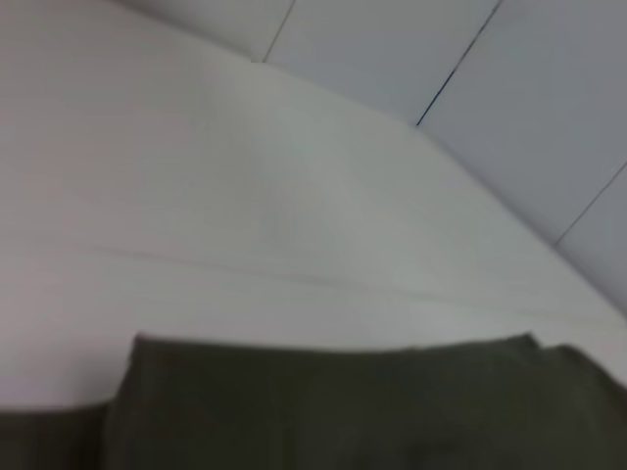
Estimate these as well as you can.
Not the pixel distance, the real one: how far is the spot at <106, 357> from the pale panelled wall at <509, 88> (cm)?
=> 100.5
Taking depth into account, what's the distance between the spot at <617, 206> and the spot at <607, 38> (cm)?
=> 28.1
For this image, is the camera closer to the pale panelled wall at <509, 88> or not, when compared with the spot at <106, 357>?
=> No.
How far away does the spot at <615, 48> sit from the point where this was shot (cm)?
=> 98.1
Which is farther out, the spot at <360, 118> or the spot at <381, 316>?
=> spot at <360, 118>
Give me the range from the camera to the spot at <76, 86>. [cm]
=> 55.3
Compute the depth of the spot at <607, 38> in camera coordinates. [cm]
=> 99.3
